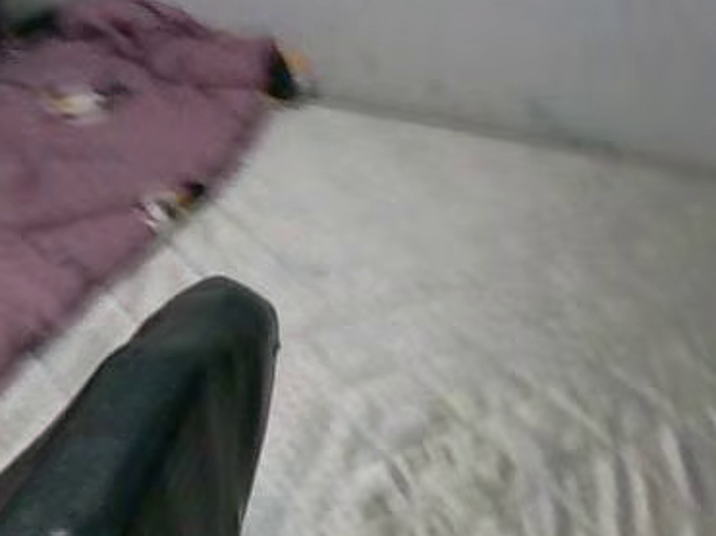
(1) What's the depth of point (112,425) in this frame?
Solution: 67 millimeters
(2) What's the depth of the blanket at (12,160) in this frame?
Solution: 1047 millimeters
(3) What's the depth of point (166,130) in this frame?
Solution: 1171 millimeters
